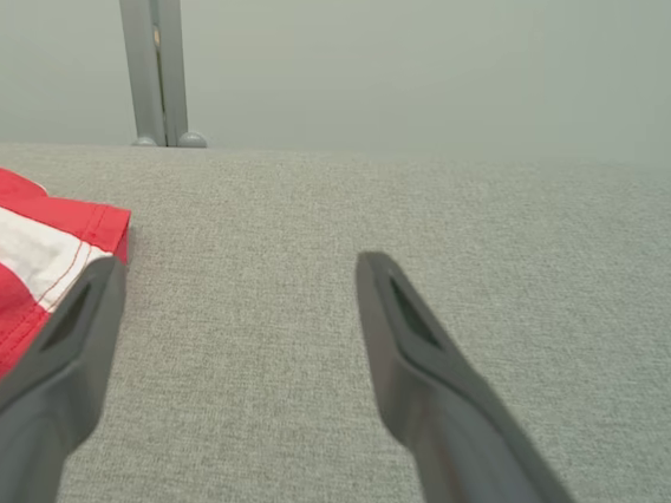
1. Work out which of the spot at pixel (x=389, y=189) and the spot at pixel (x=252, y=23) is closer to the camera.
Going with the spot at pixel (x=389, y=189).
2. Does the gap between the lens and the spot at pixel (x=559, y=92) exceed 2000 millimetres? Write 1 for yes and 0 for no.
0
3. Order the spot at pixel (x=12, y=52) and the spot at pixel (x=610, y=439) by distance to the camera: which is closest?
The spot at pixel (x=610, y=439), by the look of it.
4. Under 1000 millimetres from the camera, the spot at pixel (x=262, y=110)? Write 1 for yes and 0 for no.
1
